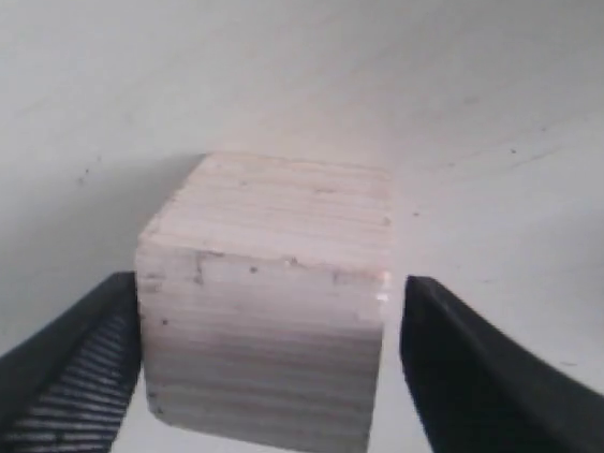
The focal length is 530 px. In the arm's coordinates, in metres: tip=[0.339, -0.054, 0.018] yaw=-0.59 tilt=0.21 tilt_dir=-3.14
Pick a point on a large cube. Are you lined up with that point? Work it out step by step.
Large cube: at (264, 260)
Going straight down, the gripper lands at: (279, 313)
Offset right in the image ≈ -0.001 m
Offset up in the image ≈ 0.025 m
Image right, in the arm's axes = (cos(yaw), sin(yaw)) = (cos(-0.59), sin(-0.59)) = (0.831, -0.556)
Image up, in the arm's axes = (-sin(yaw), cos(yaw)) = (0.556, 0.831)
Move = offset right × image right + offset up × image up = -0.001 × (0.831, -0.556) + 0.025 × (0.556, 0.831) = (0.013, 0.021) m
New position = tip + move = (0.339, -0.054) + (0.013, 0.021) = (0.352, -0.033) m
Distance to move = √(0.013² + 0.021²) = 0.025 m
Lined up (within 0.02 m)? 0.025 ≥ 0.02, so no
